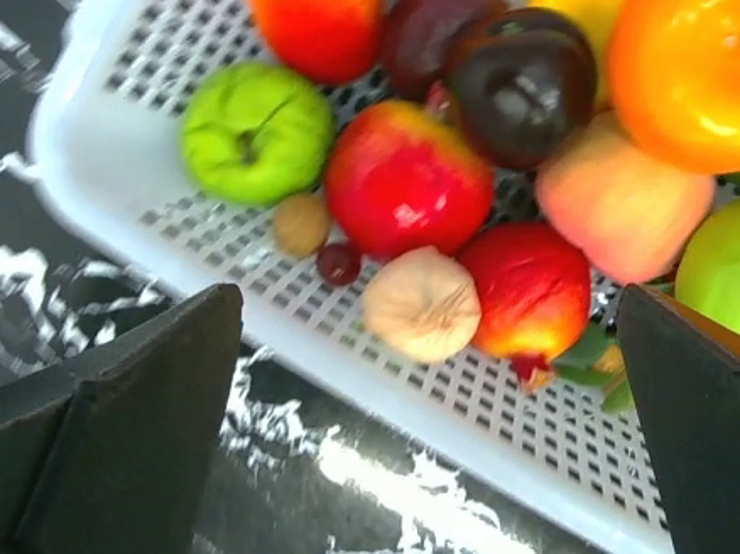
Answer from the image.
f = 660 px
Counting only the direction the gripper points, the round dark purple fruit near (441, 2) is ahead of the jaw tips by 6.9 inches.
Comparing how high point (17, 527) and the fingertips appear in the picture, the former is lower.
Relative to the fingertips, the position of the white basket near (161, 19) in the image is higher.
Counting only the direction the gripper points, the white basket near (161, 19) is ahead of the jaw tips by 6.1 inches.
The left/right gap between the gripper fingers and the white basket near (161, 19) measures 4.3 inches to the left.
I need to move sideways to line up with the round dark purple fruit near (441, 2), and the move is 0.2 inches to the right.
